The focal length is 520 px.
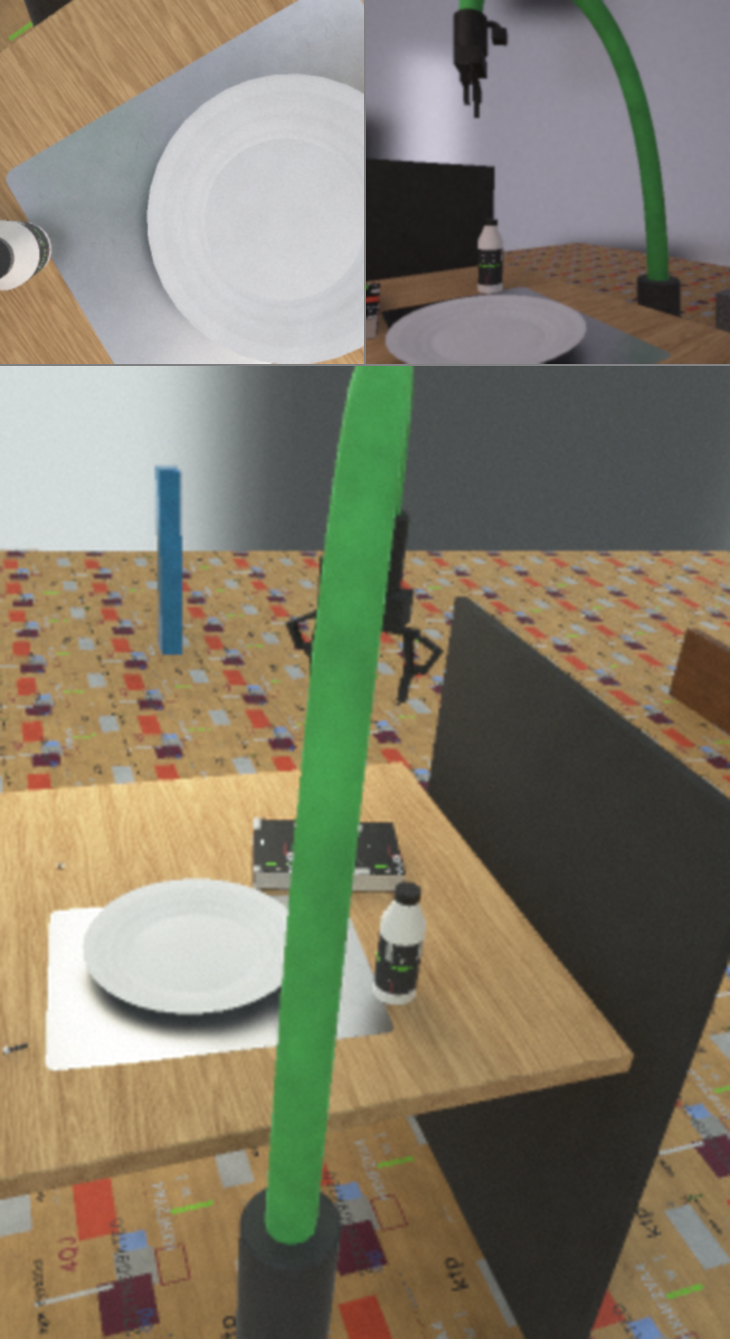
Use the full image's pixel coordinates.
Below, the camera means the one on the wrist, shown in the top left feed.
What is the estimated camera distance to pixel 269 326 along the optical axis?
0.487m

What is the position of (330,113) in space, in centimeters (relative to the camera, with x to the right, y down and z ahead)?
(13.5, -6.3, 51.0)

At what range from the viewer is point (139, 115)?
49.8 cm

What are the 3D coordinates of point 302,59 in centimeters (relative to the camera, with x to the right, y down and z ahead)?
(11.2, -11.5, 52.5)

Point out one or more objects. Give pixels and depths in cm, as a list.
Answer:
- plate [291, 219]: 50.7 cm
- bottle [1, 257]: 32.7 cm

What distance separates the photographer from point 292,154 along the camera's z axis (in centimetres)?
51.2

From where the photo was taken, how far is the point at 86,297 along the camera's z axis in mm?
477

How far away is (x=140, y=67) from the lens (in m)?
0.503

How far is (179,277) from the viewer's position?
1.556ft

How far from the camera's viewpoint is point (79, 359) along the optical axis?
0.471 metres

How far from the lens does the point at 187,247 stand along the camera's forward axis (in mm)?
484
